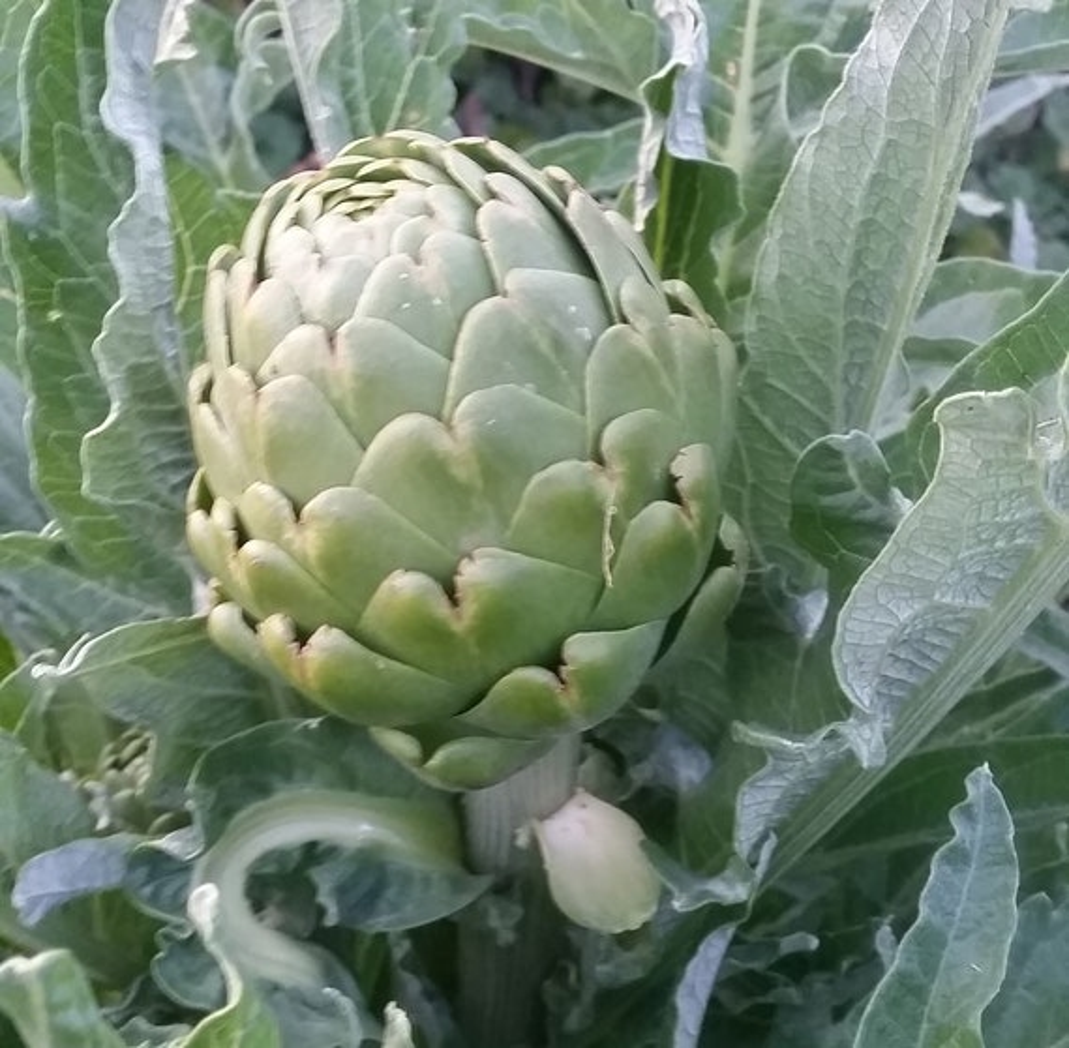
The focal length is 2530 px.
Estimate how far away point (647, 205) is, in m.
0.509
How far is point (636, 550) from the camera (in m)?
0.431
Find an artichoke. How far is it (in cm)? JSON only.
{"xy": [452, 449], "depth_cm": 41.7}
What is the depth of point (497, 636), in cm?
42.6
